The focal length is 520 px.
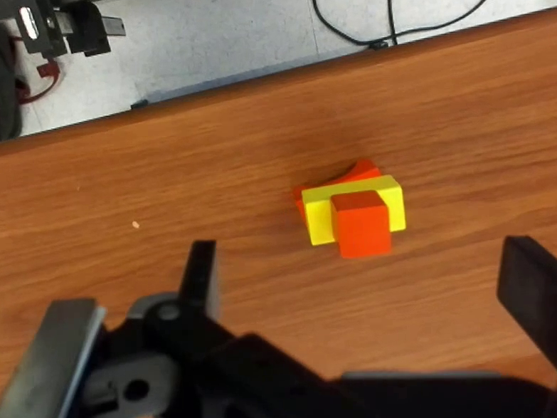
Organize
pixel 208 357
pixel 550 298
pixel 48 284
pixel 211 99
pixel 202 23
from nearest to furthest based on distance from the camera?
1. pixel 208 357
2. pixel 550 298
3. pixel 211 99
4. pixel 48 284
5. pixel 202 23

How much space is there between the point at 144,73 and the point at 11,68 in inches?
9.83

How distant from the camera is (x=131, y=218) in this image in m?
0.38

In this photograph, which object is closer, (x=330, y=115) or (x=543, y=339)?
(x=543, y=339)

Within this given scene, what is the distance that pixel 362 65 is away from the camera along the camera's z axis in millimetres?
356

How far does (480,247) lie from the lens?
15.69 inches

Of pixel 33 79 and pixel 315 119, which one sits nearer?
pixel 315 119

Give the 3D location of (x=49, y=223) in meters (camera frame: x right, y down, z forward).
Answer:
(-0.168, 0.011, 0.383)

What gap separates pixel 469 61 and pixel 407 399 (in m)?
0.32

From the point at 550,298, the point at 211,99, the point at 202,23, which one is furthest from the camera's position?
the point at 202,23

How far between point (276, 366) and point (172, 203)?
0.30 metres

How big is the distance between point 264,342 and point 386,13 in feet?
3.47

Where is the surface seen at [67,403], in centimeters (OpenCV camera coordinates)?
(-3.5, 3.2, 8.6)

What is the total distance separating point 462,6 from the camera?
1.04m

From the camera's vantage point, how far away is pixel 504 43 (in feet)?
1.16

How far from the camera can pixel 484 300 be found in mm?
414

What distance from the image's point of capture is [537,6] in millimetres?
1042

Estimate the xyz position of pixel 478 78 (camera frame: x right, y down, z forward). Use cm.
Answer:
(13.7, -9.0, 35.9)

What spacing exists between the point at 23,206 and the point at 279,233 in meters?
0.19

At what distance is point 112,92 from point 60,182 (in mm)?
767

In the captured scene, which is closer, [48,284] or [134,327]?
[134,327]

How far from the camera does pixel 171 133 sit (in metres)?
0.36

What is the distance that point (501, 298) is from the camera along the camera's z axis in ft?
0.54
